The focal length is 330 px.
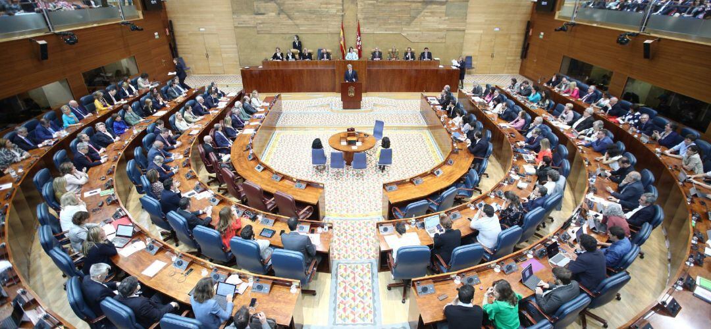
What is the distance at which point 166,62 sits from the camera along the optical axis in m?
19.7

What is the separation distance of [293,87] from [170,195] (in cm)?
1210

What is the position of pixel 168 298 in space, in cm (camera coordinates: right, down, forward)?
(-284, 204, 504)

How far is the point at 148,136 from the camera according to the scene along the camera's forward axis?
30.9ft

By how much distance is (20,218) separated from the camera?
6.98 m

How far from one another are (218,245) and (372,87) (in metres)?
13.7

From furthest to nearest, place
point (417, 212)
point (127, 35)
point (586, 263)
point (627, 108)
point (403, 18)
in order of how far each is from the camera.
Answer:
point (403, 18), point (127, 35), point (627, 108), point (417, 212), point (586, 263)

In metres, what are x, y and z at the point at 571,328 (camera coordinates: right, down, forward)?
(3.57, 2.71, 5.46)

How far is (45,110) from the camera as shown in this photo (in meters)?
11.8

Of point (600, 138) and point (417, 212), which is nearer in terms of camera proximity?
point (417, 212)

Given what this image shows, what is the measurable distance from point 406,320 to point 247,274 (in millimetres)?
2748

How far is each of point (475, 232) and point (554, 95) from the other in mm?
10463

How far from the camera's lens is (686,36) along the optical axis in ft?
34.4

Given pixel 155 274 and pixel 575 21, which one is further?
pixel 575 21

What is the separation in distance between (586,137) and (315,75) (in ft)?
41.1

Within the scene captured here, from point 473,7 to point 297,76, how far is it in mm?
11347

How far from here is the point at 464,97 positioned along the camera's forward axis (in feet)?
47.7

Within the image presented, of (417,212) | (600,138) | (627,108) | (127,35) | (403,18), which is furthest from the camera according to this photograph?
(403,18)

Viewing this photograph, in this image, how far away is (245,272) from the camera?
16.7 feet

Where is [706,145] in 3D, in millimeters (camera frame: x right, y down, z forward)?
(8839, -490, 8344)

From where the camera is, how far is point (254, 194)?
7457mm

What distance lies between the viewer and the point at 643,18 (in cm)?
1204

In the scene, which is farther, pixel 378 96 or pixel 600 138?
pixel 378 96
